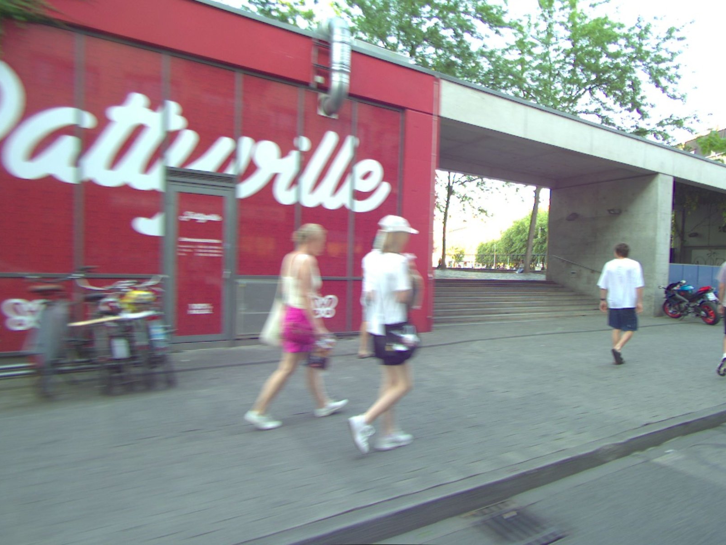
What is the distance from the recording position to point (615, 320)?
6.51 m

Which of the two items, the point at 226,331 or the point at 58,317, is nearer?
the point at 58,317

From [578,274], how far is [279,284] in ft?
46.3

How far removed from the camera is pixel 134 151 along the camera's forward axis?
6541 millimetres

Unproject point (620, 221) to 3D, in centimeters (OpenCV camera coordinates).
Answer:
(826, -155, 1391)

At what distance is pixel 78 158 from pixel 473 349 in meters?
6.28

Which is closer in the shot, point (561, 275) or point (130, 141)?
point (130, 141)

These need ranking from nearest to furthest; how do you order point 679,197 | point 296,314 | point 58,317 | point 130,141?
point 296,314 < point 58,317 < point 130,141 < point 679,197

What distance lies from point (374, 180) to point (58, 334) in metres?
5.36

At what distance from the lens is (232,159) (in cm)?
716

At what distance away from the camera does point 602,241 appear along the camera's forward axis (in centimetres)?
1440

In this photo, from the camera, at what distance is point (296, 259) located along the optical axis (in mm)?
3814

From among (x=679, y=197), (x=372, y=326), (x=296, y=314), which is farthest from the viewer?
(x=679, y=197)

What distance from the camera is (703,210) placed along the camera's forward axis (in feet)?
65.1

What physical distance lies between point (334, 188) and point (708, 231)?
64.6ft

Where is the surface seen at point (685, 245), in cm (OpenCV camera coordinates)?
(1549, -121, 2065)

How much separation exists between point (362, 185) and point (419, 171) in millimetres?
1295

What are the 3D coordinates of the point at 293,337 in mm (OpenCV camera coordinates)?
(-558, 510, 3678)

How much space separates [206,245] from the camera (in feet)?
23.1

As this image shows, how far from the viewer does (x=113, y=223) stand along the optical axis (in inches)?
253

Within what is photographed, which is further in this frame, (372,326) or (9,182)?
(9,182)

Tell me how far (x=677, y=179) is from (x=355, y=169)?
12.0m

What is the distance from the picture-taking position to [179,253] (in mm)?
6869
